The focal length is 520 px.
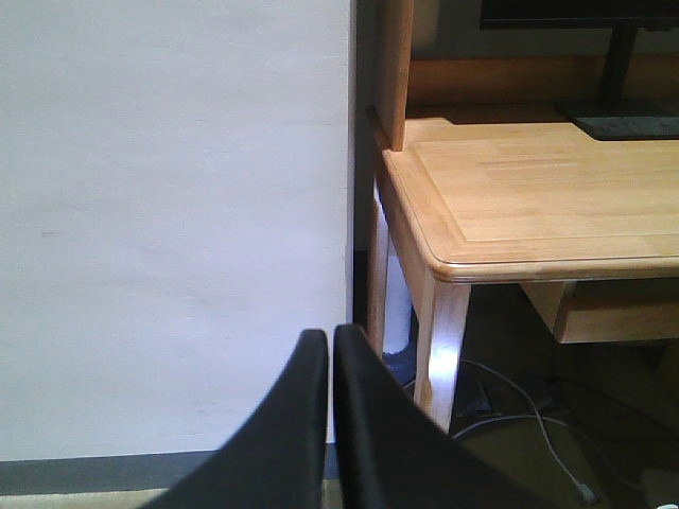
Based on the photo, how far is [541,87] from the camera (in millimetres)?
942

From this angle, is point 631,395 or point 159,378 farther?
point 631,395

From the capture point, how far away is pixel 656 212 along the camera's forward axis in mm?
591

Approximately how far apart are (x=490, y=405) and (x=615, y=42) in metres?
0.860

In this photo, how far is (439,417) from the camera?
649mm

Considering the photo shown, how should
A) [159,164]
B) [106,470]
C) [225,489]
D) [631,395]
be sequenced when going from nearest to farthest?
1. [225,489]
2. [159,164]
3. [106,470]
4. [631,395]

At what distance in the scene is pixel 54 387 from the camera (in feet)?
3.097

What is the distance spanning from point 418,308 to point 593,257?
0.193 meters

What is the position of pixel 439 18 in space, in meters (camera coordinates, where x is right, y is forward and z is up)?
(0.198, 0.949, 0.385)

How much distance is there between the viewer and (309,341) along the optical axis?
4.17 inches

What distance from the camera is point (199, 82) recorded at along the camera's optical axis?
0.688 metres

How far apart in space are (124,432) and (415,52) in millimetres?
899

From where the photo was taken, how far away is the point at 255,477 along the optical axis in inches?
2.50

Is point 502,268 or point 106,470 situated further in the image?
point 106,470

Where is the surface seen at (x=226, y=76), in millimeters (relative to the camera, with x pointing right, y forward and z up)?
(-133, 686, 204)

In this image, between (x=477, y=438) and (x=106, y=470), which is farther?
(x=477, y=438)

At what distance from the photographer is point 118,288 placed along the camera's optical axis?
2.768 ft

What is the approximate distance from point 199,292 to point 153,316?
0.308 ft

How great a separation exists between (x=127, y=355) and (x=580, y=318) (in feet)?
2.360

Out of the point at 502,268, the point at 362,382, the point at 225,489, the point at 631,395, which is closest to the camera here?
the point at 225,489

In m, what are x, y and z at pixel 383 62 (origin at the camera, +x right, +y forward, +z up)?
(0.081, 0.780, 0.253)

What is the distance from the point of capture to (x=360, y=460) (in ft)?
0.220

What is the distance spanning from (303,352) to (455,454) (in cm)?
4.0
